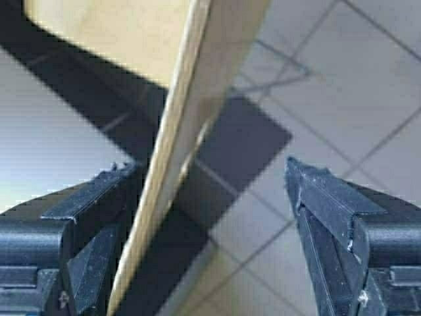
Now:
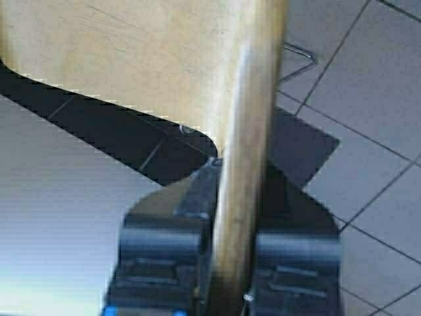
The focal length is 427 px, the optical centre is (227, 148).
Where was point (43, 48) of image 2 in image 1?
out of view
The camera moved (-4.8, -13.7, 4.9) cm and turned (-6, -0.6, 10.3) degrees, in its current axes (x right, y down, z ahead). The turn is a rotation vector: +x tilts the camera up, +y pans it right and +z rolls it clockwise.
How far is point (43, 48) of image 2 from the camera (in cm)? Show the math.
In image 1: out of view, so can't triangulate
Depth: about 56.1 cm
